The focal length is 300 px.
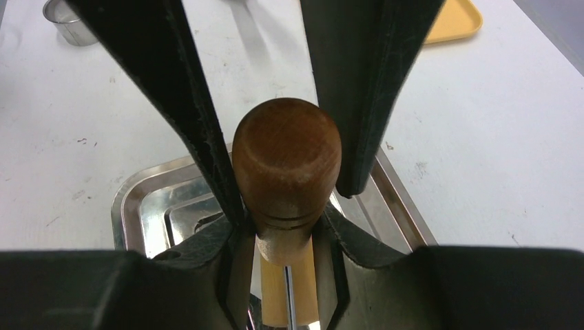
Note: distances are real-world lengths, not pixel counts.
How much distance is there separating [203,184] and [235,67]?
6.16 inches

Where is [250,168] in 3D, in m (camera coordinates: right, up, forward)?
(-0.009, -0.001, 0.068)

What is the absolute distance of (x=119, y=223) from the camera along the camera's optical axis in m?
0.268

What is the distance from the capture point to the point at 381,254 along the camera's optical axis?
0.076 meters

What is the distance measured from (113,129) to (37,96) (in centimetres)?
10.6

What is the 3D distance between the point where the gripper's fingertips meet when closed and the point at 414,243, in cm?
17.3

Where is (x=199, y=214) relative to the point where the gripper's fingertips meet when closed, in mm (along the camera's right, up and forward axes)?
(-81, -28, 129)

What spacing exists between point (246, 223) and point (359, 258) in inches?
1.80

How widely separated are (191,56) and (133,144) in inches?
11.48

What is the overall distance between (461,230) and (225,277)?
0.276 metres

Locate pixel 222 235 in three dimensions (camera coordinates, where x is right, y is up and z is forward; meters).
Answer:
(-0.020, -0.022, 0.091)

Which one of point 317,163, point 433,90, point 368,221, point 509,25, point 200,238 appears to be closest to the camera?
point 317,163

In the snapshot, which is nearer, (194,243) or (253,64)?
(194,243)

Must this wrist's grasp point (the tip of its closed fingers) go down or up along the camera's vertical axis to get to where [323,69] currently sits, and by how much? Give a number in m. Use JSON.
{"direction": "up", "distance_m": 0.048}

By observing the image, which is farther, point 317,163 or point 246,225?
point 246,225

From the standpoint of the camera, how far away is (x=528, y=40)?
400 mm

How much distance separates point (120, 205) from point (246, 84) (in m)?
0.185

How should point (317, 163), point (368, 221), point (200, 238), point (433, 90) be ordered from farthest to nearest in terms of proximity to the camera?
point (433, 90) > point (368, 221) > point (200, 238) > point (317, 163)

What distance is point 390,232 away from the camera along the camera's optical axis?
10.80 inches

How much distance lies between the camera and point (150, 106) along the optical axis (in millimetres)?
332

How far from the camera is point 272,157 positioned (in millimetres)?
68

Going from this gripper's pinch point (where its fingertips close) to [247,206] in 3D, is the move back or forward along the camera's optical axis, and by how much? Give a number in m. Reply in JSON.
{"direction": "back", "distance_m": 0.063}

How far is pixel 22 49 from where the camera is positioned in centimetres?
36.6

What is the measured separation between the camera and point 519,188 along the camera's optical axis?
0.298 m

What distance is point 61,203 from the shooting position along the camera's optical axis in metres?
0.278

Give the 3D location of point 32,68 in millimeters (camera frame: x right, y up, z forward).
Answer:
(-308, 115, 353)

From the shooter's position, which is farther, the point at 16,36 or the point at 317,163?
the point at 16,36
